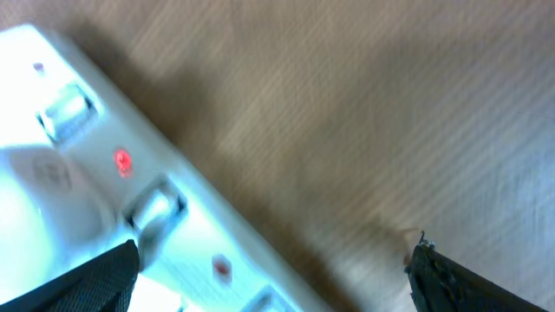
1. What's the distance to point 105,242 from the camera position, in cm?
9.2 centimeters
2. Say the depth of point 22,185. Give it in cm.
7.5 centimeters
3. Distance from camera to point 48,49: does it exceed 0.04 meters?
yes
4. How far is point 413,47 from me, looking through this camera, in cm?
10.0 centimeters
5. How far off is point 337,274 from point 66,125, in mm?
118 millimeters
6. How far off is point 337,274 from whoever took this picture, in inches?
4.3 inches
